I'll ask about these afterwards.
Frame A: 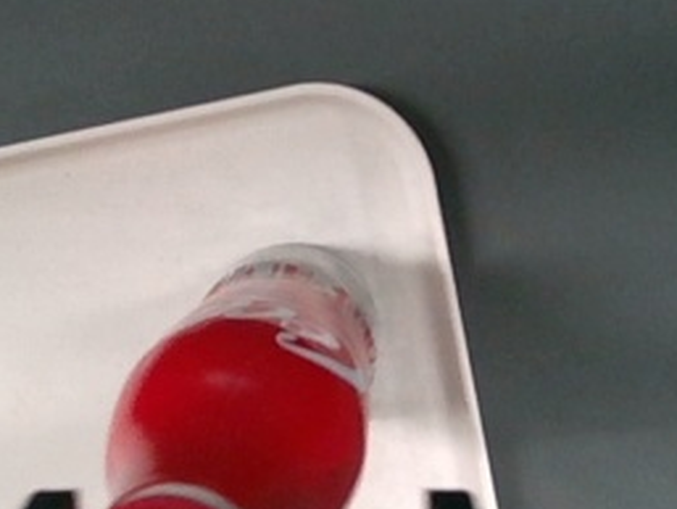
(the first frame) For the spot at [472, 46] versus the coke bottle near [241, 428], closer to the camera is the coke bottle near [241, 428].
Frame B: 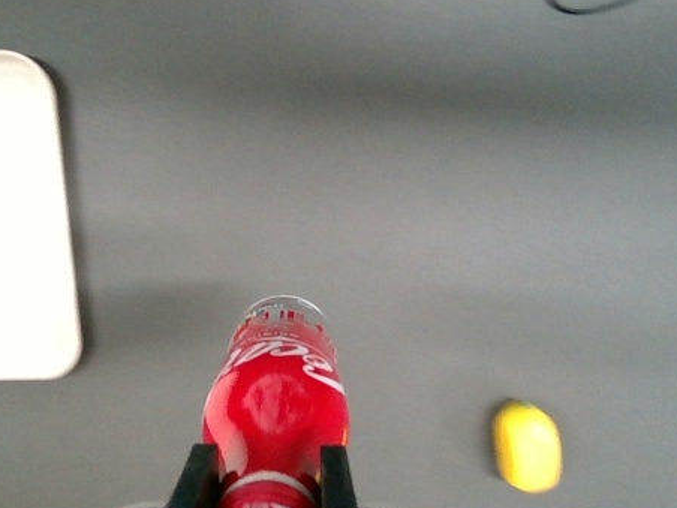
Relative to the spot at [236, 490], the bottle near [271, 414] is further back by 3.1 cm.
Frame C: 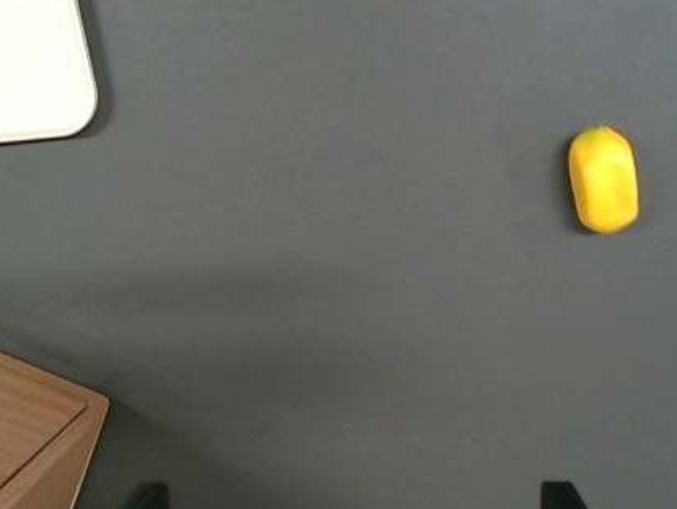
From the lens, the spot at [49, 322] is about 57.6 cm away.
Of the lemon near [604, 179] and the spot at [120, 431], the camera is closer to the lemon near [604, 179].
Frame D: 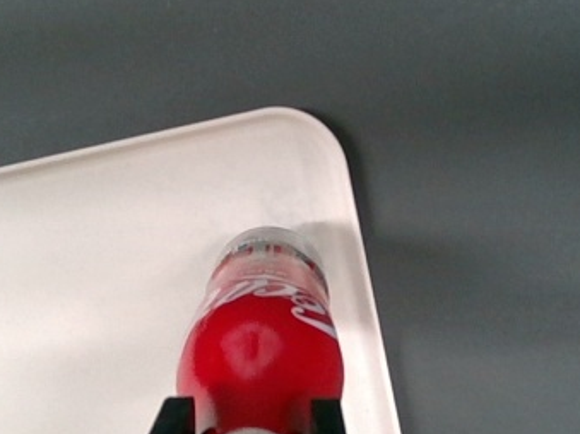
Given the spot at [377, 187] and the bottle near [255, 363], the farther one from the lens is the spot at [377, 187].
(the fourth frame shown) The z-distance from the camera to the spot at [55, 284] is 35.0 cm.
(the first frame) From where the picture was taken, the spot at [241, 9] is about 29.9 cm away.
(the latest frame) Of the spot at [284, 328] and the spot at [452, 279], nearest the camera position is the spot at [284, 328].
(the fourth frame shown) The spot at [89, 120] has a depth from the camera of 33.8 cm.
